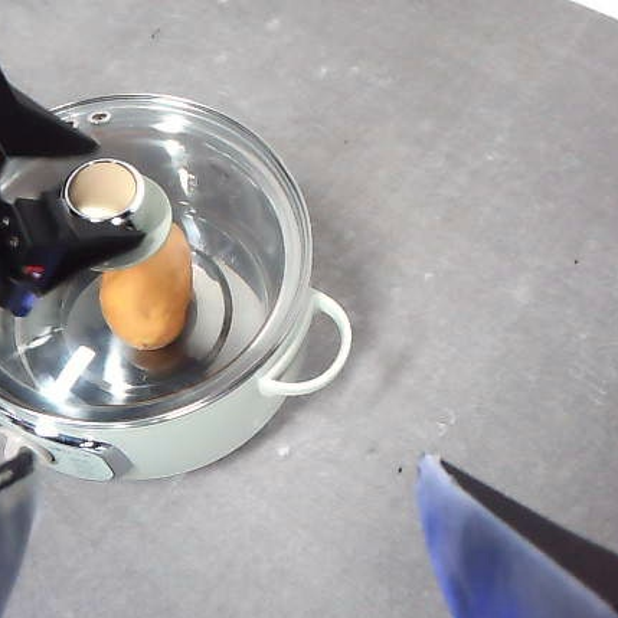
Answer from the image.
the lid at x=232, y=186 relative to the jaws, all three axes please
0.3 cm right, 1.1 cm up, 34.4 cm forward
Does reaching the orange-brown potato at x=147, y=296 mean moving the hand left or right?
left
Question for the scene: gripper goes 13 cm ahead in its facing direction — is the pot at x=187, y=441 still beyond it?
yes
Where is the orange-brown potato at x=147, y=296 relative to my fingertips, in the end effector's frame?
5.3 cm left, 5.3 cm down, 29.7 cm forward
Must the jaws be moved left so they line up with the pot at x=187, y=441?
yes
